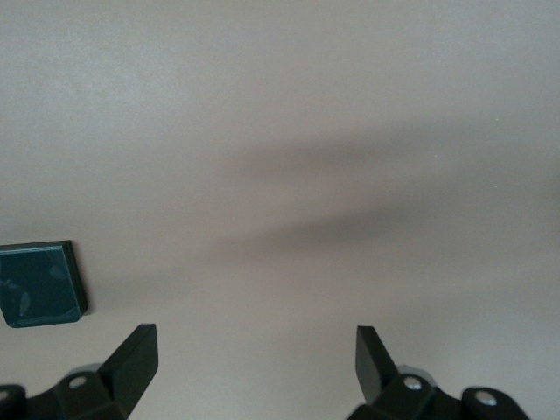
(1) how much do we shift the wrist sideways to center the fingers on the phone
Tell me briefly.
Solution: Should be 22.1 centimeters left.
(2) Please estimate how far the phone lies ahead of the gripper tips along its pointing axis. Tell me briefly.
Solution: Approx. 15.8 centimeters.
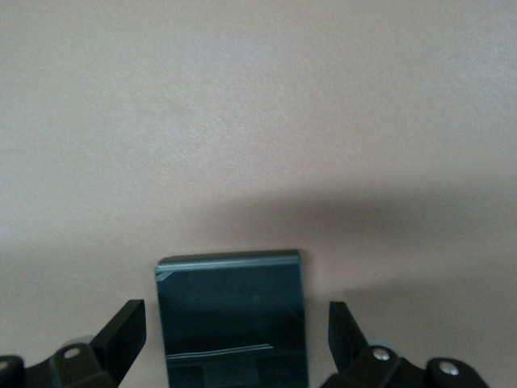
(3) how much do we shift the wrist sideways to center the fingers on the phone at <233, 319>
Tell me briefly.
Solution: Should be 0.3 centimeters left.
